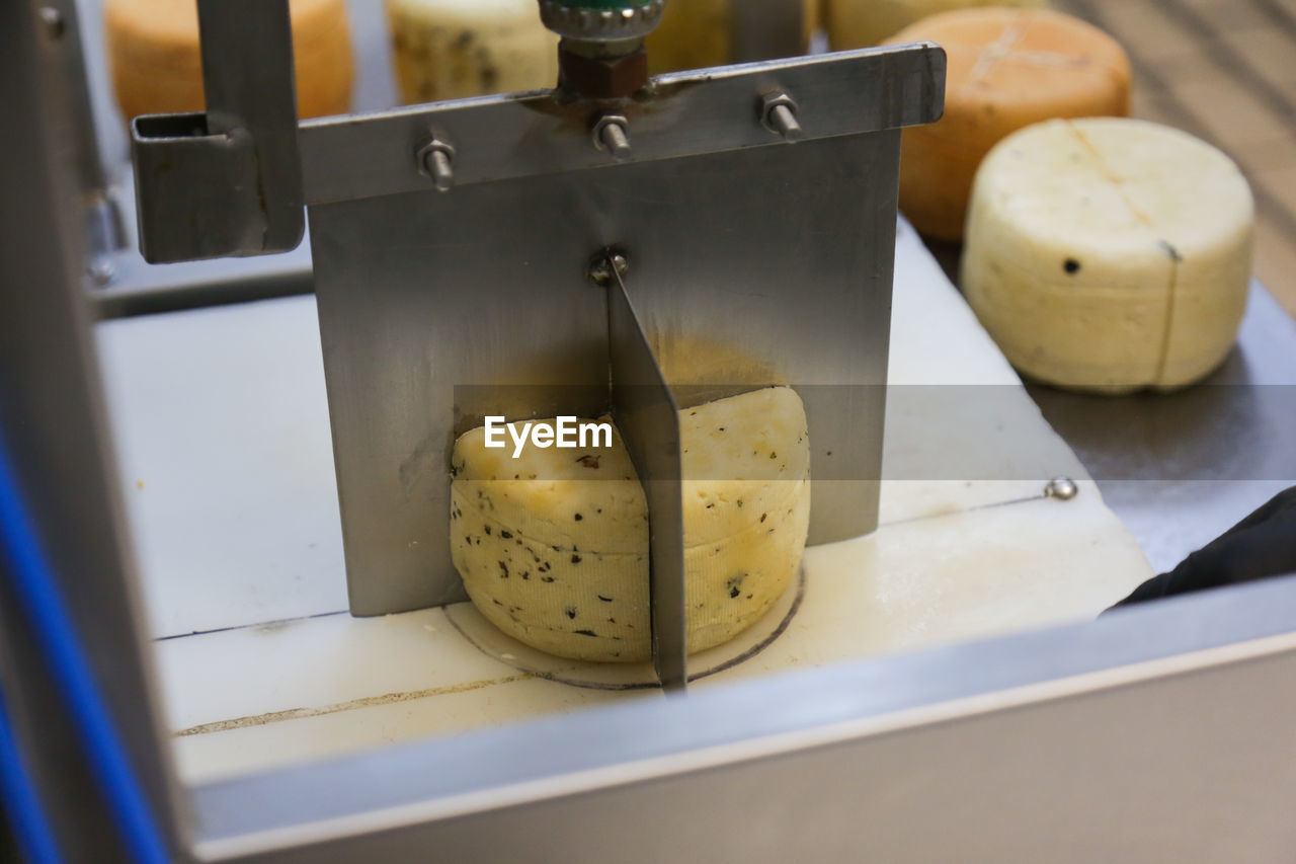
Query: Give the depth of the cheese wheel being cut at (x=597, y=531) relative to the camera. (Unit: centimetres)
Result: ~73.8 cm
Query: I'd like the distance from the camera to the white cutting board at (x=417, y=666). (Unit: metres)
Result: ~0.780 m
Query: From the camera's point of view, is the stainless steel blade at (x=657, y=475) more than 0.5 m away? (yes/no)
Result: Yes
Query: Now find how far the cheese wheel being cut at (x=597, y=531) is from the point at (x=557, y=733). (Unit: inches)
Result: ~9.0 in
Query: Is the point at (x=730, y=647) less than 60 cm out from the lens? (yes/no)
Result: No
